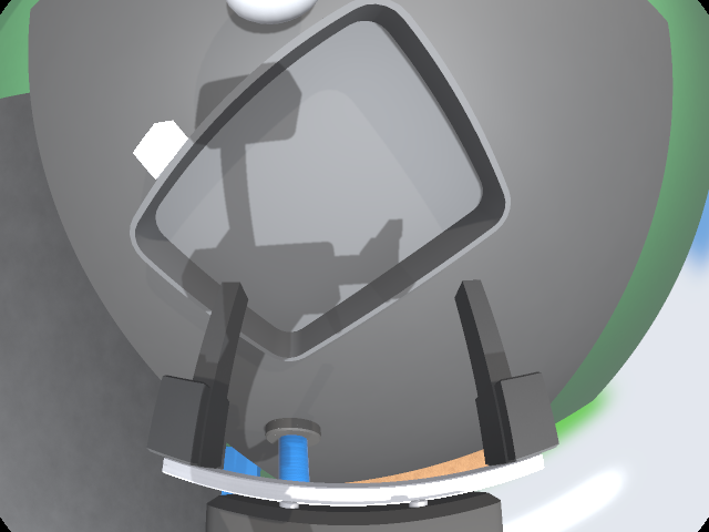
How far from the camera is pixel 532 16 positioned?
11.6 centimetres

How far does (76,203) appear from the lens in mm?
147

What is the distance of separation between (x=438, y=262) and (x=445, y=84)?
0.401ft

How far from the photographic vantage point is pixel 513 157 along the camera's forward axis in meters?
0.18

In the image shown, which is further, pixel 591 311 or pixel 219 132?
pixel 591 311

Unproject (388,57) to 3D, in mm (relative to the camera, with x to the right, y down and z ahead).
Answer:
(22, -134, 136)

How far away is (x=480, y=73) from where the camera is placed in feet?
0.48

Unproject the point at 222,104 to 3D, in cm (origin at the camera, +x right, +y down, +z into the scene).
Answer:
(-7.1, -8.6, 11.5)

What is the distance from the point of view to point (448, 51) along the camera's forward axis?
0.452 feet

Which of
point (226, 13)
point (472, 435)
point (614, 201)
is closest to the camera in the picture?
point (226, 13)

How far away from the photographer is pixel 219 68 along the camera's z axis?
0.13 meters

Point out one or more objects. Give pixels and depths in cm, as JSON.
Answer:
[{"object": "tray", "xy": [326, 183], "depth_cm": 17.9}, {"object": "cube", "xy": [160, 146], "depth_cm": 12.5}]

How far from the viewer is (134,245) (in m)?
0.15

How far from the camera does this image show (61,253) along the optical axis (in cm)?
28.9

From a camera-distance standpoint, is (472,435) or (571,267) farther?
(472,435)

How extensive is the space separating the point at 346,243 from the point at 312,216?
0.110 feet

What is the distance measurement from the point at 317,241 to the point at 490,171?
135 mm

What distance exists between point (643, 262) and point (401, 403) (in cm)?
252.0
